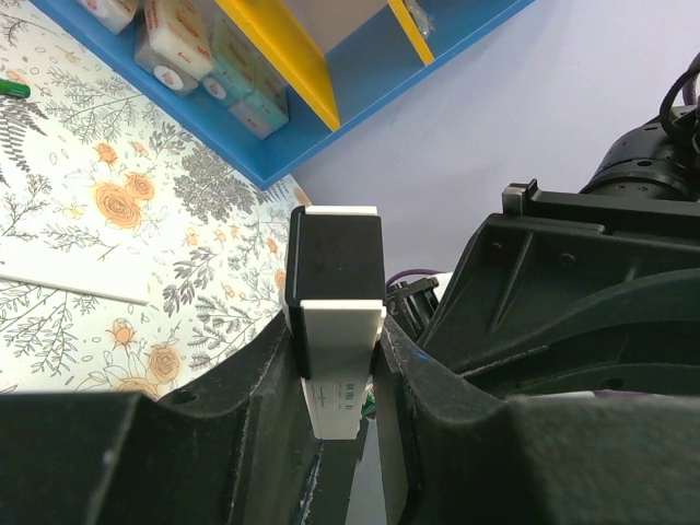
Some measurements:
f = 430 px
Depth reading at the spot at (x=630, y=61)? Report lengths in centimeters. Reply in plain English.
Estimated at 60.7 centimetres.
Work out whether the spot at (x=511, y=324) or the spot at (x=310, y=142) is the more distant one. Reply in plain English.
The spot at (x=310, y=142) is further.
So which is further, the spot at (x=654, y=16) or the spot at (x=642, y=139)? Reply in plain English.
The spot at (x=654, y=16), by depth.
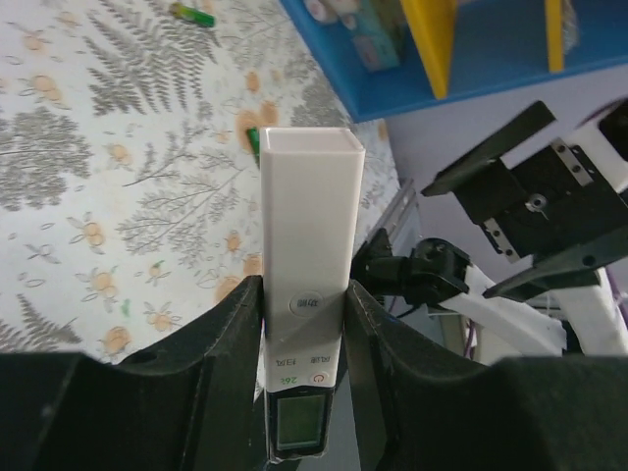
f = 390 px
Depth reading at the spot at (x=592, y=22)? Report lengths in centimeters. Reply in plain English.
Estimated at 44.8 centimetres.
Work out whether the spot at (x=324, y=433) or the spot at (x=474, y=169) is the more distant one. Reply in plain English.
The spot at (x=474, y=169) is further.
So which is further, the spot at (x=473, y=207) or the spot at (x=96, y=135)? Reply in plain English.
The spot at (x=473, y=207), by depth.
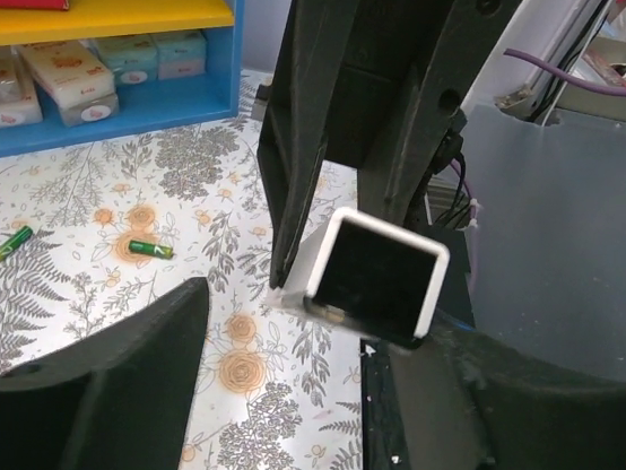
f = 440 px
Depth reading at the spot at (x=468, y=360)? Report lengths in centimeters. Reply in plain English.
Estimated at 8.1 centimetres.
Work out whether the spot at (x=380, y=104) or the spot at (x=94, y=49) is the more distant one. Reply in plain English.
The spot at (x=94, y=49) is further.
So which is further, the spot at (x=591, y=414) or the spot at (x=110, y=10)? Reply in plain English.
The spot at (x=110, y=10), by depth.
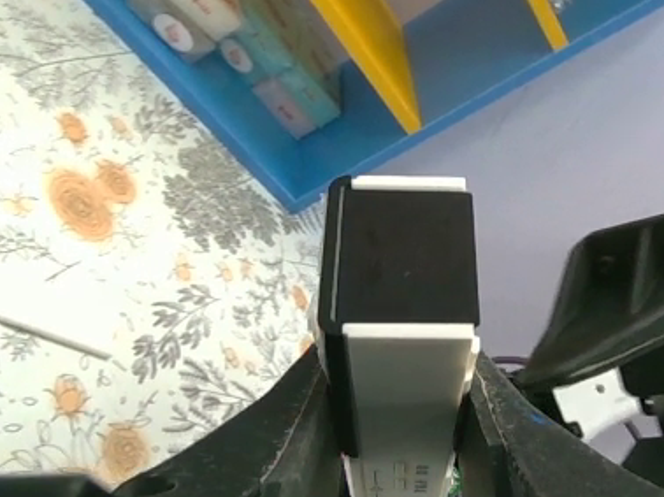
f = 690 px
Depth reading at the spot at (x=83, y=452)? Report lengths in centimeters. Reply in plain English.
Estimated at 32.0 centimetres.
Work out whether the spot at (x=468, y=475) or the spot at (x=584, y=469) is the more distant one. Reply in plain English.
The spot at (x=468, y=475) is further.
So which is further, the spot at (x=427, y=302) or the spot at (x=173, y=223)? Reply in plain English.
The spot at (x=173, y=223), by depth.
